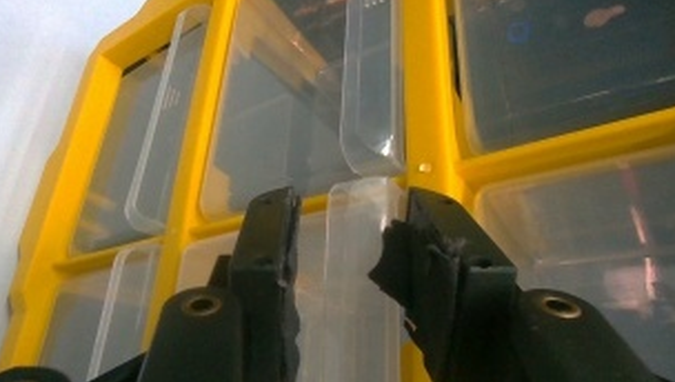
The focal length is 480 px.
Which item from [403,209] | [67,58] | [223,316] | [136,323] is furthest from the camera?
[67,58]

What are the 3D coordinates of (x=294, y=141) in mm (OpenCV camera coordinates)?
(-15, -17, 164)

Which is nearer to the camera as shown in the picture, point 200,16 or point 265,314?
point 265,314

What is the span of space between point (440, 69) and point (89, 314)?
0.541ft

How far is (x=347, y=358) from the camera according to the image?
9.0 cm

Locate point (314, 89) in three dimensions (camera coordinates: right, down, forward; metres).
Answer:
(-0.009, -0.035, 0.170)

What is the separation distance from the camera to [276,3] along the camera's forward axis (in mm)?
205

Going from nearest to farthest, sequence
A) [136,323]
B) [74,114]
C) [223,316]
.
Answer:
[223,316]
[136,323]
[74,114]

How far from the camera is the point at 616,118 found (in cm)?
11.0

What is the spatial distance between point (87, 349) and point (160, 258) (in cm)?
5.6

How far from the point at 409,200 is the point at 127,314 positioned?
115mm

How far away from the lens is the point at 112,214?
210 mm

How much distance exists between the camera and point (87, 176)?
0.237m

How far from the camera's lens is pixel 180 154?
185 mm

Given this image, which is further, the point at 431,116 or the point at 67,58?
the point at 67,58

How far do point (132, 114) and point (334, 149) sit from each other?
0.150 m

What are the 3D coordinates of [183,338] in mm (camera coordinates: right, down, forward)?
(-20, 19, 62)

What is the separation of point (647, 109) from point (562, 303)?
56 millimetres

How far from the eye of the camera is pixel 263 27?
204 millimetres

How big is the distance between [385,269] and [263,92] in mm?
113

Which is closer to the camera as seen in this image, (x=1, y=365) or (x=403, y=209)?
(x=403, y=209)

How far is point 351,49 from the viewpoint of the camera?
143 mm

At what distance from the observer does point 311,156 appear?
15.2 cm
